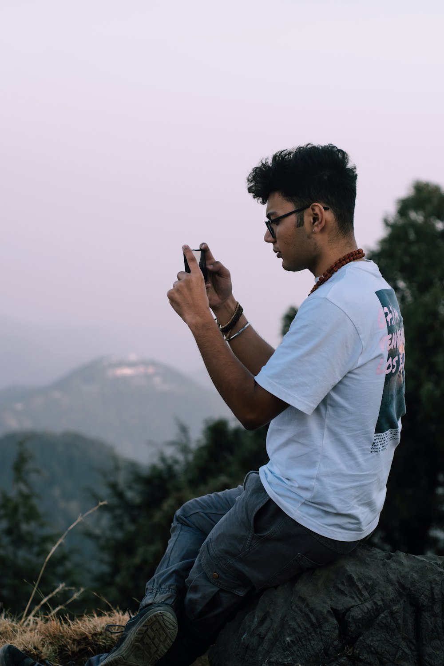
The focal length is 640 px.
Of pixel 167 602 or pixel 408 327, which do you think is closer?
pixel 167 602

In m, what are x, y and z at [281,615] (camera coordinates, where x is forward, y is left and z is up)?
(2.71, -0.25, -1.20)

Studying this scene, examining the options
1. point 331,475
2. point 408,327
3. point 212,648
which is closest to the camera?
point 331,475

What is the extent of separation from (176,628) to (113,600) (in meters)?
15.9

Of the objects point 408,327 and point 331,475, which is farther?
point 408,327

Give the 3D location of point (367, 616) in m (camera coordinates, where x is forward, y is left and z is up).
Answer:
(2.69, -0.62, -1.20)

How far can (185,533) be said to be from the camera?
309 centimetres

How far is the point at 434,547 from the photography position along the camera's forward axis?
1504 cm

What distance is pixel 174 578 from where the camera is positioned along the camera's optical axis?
2873 mm

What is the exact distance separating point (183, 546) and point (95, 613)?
3.92 ft

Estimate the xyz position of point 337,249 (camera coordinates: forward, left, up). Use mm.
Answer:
(2689, -489, 352)

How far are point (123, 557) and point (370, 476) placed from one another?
21.4 m

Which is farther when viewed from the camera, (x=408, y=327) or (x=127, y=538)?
(x=127, y=538)

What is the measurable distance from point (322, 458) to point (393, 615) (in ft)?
2.78

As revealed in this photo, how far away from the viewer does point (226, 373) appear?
2.49 metres

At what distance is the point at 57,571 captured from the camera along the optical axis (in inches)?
995

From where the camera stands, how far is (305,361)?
7.63 ft

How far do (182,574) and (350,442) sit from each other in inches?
41.9

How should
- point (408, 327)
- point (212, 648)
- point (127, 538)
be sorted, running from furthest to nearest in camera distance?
point (127, 538) > point (408, 327) > point (212, 648)

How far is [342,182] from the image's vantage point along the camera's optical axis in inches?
105

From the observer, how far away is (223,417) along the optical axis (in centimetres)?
2073

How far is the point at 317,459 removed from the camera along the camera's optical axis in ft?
7.97

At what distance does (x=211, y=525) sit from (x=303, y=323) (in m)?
1.26
